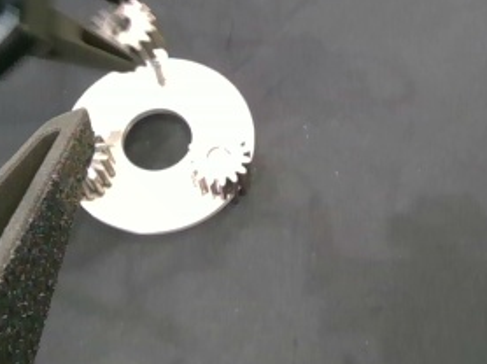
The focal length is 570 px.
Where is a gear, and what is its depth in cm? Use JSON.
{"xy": [221, 168], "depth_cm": 37.9}
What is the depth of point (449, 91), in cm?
43.1
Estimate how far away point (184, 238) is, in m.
0.382
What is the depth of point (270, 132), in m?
0.417
